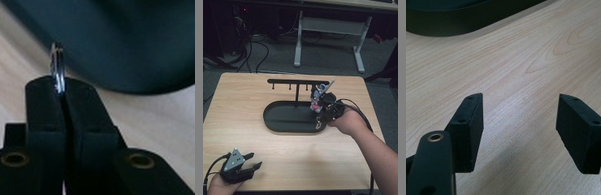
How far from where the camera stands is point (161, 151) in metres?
0.254

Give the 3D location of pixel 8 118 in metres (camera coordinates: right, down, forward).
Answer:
(-0.063, 0.015, 0.234)

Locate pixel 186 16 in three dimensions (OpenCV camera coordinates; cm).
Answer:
(6.0, -5.6, 25.3)

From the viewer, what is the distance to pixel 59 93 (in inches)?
4.11

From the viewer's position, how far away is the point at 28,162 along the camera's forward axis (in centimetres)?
7.1

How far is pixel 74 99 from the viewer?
0.315ft

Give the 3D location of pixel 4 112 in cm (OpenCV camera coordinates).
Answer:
(-6.6, 1.1, 23.3)

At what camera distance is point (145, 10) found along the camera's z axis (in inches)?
9.74

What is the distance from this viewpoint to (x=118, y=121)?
0.813 ft

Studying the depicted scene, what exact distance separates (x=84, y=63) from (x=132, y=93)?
1.55 inches

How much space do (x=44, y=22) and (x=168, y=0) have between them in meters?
0.087

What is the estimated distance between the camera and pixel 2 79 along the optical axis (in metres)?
0.232

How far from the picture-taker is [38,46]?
0.236 meters

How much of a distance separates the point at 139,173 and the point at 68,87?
4.4 centimetres

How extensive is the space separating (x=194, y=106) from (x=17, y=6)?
14.1 cm

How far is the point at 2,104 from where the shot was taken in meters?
0.233

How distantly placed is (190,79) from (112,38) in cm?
6.1

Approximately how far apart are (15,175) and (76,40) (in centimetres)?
18.2
